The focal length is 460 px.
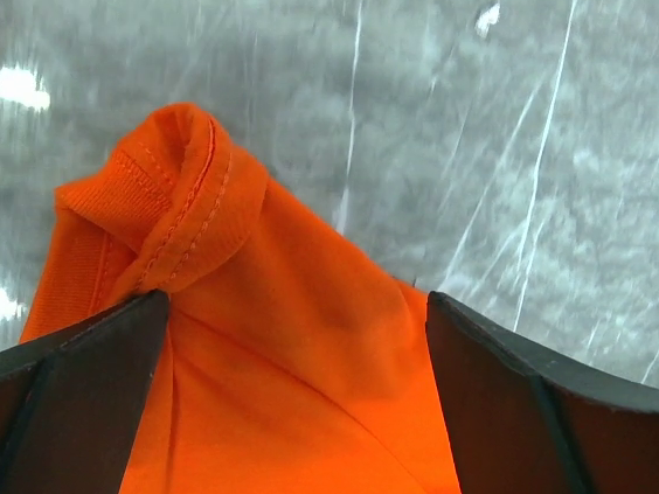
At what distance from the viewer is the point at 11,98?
0.392ft

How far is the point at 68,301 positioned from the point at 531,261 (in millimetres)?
199

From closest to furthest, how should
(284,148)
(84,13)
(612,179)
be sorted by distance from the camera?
(84,13) → (284,148) → (612,179)

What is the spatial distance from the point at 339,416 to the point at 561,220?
142mm

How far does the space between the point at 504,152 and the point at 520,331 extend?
0.095 meters

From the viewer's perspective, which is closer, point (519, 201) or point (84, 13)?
point (84, 13)

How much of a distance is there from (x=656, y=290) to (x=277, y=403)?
24.3 cm

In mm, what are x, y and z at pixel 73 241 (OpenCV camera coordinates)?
(-74, -2, 128)

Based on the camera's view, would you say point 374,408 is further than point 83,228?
Yes

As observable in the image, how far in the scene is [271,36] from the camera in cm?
14.4

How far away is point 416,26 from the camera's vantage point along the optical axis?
0.165 meters

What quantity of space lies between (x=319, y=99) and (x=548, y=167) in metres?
0.119

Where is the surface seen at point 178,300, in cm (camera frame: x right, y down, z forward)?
(-5.0, 1.8, 15.1)

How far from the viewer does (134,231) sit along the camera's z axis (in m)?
0.128

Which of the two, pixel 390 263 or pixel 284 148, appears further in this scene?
pixel 390 263

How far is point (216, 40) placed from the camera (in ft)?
0.452

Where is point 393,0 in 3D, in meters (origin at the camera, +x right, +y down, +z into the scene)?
(0.022, -0.085, 0.158)

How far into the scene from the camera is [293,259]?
16.0cm

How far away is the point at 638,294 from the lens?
0.898ft

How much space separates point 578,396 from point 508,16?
16.3 cm

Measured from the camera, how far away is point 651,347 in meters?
0.296

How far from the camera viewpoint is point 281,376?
0.172 metres

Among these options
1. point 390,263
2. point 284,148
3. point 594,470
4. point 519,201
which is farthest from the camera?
point 519,201
